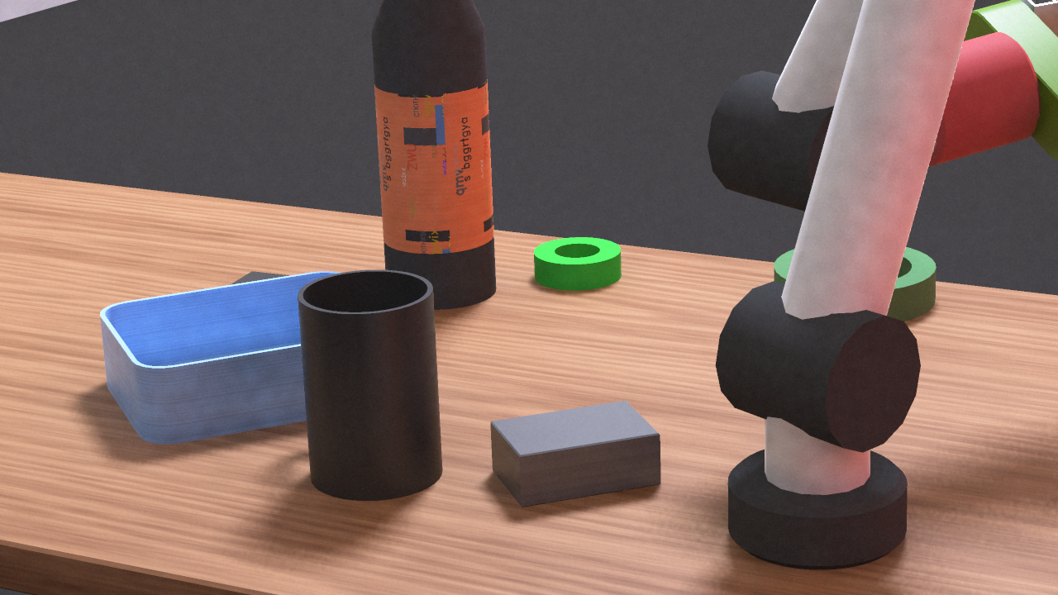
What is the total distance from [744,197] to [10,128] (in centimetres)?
157.1

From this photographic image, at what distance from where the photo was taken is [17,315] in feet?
5.38

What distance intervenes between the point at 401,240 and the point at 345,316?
32.8 centimetres

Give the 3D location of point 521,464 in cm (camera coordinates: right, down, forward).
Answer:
(-0.4, 9.1, 129.6)

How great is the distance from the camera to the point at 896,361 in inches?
47.52

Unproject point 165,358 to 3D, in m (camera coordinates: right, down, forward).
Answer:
(-0.233, 0.039, 1.528)

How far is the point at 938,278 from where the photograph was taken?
3738 mm

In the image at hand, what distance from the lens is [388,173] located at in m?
1.60

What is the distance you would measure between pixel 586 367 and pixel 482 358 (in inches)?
2.76

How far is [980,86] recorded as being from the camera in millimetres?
1324

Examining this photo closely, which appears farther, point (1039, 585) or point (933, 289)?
point (933, 289)

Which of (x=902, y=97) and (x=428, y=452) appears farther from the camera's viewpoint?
(x=428, y=452)

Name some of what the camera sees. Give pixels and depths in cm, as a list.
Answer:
- tray [212,383]: 140.7 cm

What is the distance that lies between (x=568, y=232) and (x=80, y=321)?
2.44 m

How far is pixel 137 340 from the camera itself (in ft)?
4.98

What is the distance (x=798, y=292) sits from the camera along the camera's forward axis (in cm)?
120.8

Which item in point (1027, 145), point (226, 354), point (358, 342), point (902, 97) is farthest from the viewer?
point (1027, 145)

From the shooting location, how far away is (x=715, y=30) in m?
5.41
